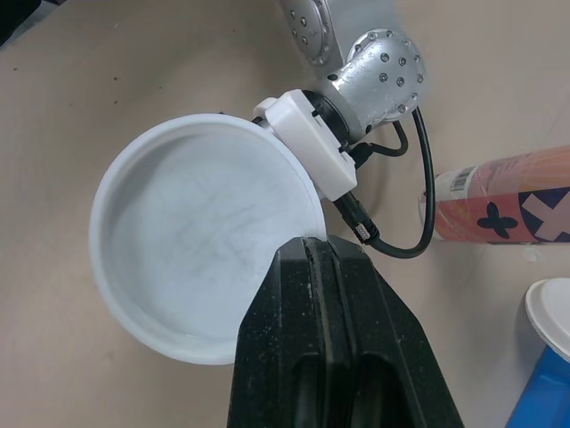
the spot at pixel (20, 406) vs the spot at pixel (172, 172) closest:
The spot at pixel (172, 172).
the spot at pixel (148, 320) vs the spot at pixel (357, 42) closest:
The spot at pixel (148, 320).
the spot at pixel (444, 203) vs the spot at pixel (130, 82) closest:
The spot at pixel (130, 82).
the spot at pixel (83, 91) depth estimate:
0.216 m.
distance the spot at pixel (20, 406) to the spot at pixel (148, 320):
0.171 m.
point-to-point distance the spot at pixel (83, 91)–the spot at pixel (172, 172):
0.161 m.
